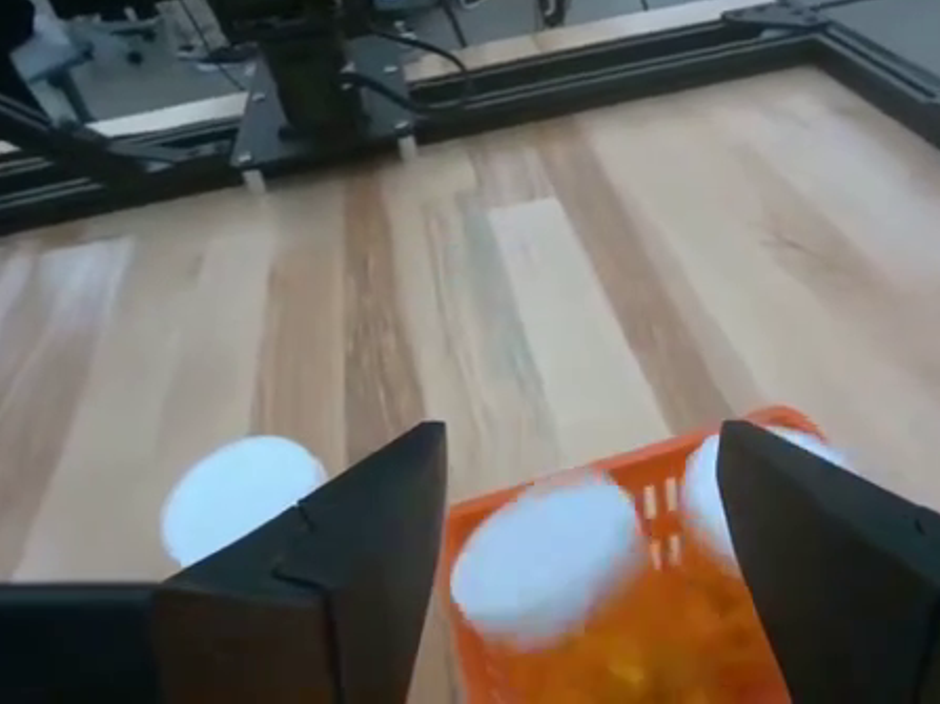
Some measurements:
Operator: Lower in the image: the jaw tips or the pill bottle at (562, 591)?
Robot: The pill bottle at (562, 591).
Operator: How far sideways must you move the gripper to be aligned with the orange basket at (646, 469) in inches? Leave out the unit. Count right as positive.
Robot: +1.0
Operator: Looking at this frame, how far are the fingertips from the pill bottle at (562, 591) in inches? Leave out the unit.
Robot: 1.8
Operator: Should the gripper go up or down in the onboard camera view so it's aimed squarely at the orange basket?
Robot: down
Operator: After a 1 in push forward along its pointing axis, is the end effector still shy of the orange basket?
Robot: Yes.
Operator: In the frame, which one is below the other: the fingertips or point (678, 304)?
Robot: The fingertips.
